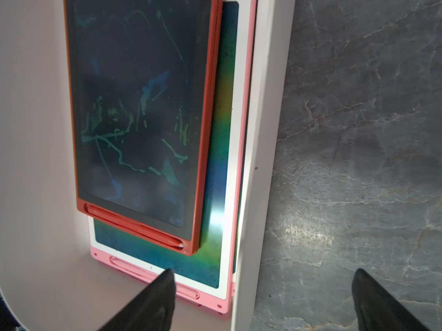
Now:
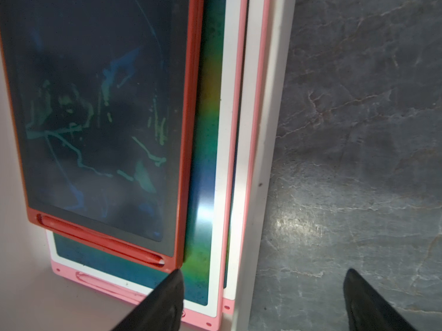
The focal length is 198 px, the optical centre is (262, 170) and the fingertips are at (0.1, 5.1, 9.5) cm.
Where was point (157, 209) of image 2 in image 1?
[179, 199]
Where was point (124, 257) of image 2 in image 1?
[150, 240]
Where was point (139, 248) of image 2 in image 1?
[164, 233]
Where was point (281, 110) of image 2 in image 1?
[282, 117]
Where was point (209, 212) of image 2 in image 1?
[222, 204]
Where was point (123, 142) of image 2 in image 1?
[154, 143]
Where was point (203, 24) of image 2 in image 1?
[219, 50]
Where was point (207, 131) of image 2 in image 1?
[221, 134]
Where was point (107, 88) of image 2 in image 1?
[145, 101]
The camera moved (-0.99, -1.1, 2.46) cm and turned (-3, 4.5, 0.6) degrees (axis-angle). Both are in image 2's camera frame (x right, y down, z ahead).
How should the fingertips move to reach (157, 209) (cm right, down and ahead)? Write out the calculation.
Match in image 1: (179, 199)
Lens distortion: small
With the camera's turn undone = (179, 199) rotated by (3, -4.5, -0.6) degrees = (161, 190)
Parallax in y = 190 - 209 = -19 px
Pixels from centre = 190 - 170 = 20 px
Depth = (focal length · move down - pixels from centre · move ahead) / parallax = (198 · (-1.1) - 20 · 2.46) / (-19) = (-217.8 - 49.2) / (-19) = -267 / (-19) = 14.1 cm
Right of the camera ≈ -7.5 cm
Down from the camera ≈ 2.6 cm
Offset = (right, down, depth) - fingertips = (-7.5, 2.6, 14.1) - (0.1, 5.1, 9.5) = (-7.6, -2.5, 4.6) cm
If I closed now, would that point be between the fingertips? no
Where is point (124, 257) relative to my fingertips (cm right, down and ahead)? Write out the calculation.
Match in image 1: (150, 240)
Lens distortion: small
With the camera's turn undone = (150, 240) rotated by (3, -4.5, -0.6) degrees = (131, 233)
Parallax in y = 233 - 257 = -24 px
Pixels from centre = 233 - 170 = 63 px
Depth = (focal length · move down - pixels from centre · move ahead) / parallax = (198 · (-1.1) - 63 · 2.46) / (-24) = (-217.8 - 154.98) / (-24) = -372.78 / (-24) = 15.5 cm
Right of the camera ≈ -10.9 cm
Down from the camera ≈ 6.4 cm
Offset = (right, down, depth) - fingertips = (-10.9, 6.4, 15.5) - (0.1, 5.1, 9.5) = (-11.0, 1.3, 6.0) cm
If I closed now, would that point be between the fingertips? no
